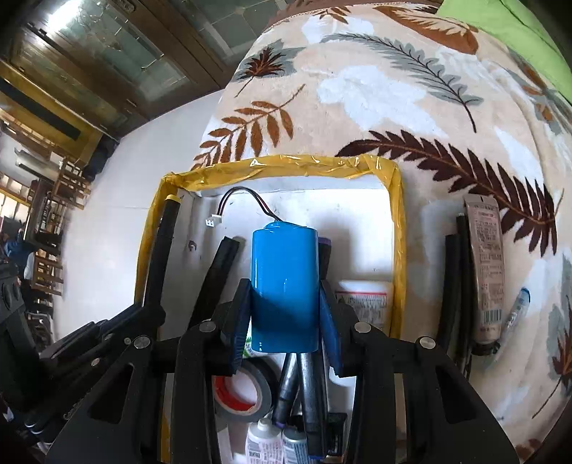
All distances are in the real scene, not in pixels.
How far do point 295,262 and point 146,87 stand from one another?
1709mm

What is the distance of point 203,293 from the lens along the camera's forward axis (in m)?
0.16

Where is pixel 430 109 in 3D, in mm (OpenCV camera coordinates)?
(128, -108, 144)

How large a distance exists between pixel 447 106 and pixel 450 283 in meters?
0.15

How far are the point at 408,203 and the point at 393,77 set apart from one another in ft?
0.47

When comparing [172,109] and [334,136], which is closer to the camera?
[334,136]

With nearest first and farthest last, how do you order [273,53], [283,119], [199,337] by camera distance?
[199,337] → [283,119] → [273,53]

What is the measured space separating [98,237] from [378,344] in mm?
1971

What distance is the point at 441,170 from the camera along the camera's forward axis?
0.13 metres

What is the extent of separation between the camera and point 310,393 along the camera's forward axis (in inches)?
4.09

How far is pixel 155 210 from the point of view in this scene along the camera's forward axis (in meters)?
0.16

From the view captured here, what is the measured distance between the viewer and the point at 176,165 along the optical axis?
3.362 feet

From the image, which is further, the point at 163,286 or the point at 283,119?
the point at 283,119

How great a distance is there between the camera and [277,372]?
140mm

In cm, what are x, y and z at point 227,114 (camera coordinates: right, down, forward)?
(-7.5, -15.1, 25.0)

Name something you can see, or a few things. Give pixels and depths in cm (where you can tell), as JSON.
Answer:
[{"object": "black tape roll", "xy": [243, 390], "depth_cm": 14.0}, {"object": "white tube", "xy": [365, 301], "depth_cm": 10.6}, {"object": "small pen", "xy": [516, 311]}, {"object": "grey tube", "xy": [484, 268]}, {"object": "blue battery pack", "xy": [284, 279], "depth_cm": 10.7}, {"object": "leaf-patterned blanket", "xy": [376, 88], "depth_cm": 17.0}]

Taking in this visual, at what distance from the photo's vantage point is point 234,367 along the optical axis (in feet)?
0.21

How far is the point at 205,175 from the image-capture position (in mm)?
163
